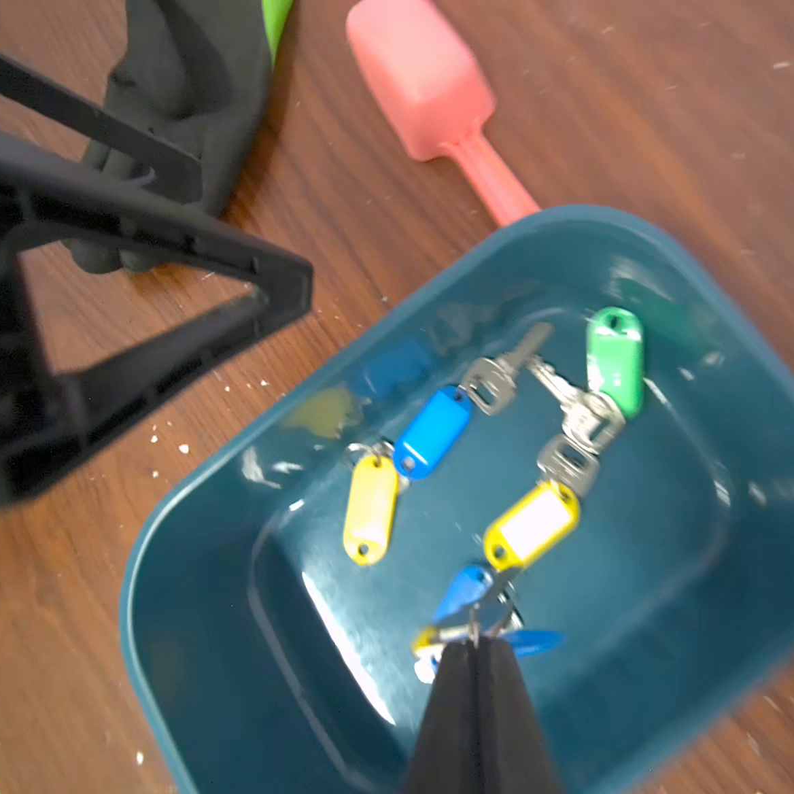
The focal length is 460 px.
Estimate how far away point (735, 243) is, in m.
0.239
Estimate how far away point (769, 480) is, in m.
0.179
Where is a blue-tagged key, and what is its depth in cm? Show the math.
Pixel: (425, 443)
Edge pixels: (400, 473), (465, 393)
Apparent size = sqrt((465 - 400)**2 + (473 - 393)**2) = 103 px
Real size ~ 4.9 cm
Depth = focal length * real size / apparent size = 460 * 4.9 / 103 = 21.9 cm
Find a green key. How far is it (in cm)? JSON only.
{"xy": [615, 335], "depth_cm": 21.2}
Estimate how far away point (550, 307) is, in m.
0.227
